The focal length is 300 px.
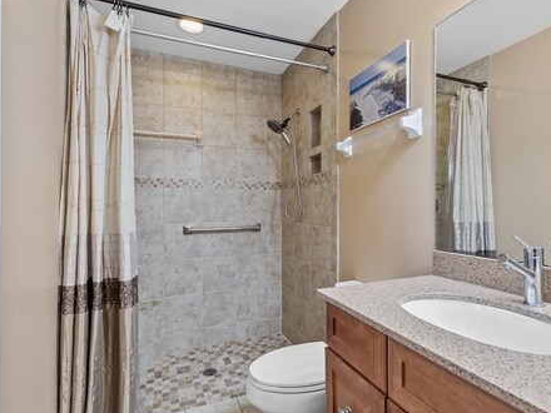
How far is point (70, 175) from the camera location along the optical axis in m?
1.39

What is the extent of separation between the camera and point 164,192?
2419mm

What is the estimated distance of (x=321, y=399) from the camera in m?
1.16

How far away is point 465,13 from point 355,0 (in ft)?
2.67

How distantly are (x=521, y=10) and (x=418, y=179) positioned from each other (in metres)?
0.63

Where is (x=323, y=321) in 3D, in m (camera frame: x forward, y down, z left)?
(1.97, 0.77, -0.33)

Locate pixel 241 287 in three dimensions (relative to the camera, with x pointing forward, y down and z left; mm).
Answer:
(2635, 724, 299)

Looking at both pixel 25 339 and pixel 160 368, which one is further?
pixel 160 368

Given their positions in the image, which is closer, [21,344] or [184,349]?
[21,344]

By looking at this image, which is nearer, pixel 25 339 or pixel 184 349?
pixel 25 339

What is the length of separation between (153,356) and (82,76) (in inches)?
76.7

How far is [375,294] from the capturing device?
93cm

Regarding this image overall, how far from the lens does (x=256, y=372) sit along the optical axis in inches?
49.2

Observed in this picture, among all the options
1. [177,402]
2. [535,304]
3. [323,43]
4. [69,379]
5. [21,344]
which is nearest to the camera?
[535,304]

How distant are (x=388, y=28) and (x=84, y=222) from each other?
1718 mm

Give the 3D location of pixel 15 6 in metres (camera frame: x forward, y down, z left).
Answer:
(0.97, -0.60, 0.79)

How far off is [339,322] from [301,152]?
1.71 metres

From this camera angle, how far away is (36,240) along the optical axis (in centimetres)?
112

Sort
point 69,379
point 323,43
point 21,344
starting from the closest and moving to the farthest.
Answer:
point 21,344
point 69,379
point 323,43

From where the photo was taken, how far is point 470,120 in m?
1.13

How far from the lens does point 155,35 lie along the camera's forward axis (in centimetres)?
173

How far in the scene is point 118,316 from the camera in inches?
59.2

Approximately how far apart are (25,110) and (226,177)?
161 cm
